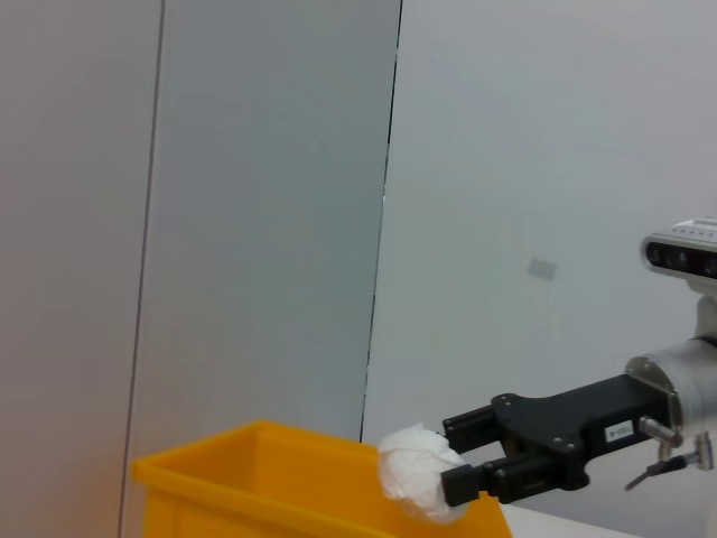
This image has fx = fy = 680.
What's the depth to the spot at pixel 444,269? Depth: 86cm.
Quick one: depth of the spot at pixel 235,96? The depth is 58cm.
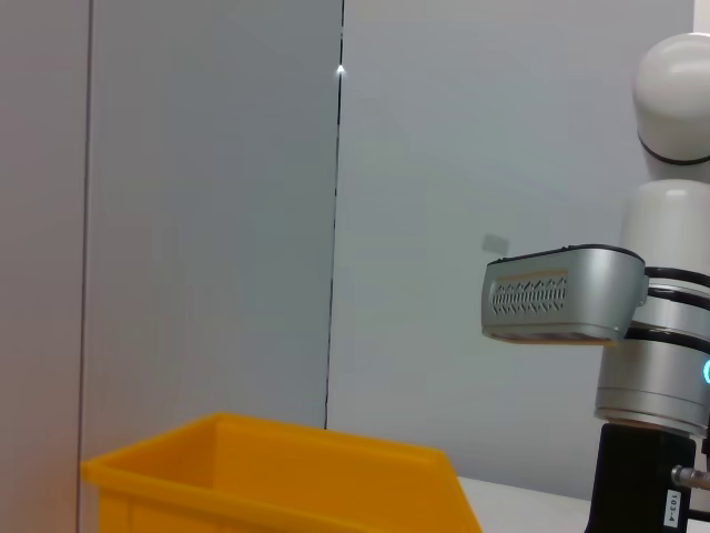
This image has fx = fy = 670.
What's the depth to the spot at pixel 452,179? Depth: 83cm.
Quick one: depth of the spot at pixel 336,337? The depth is 88cm.
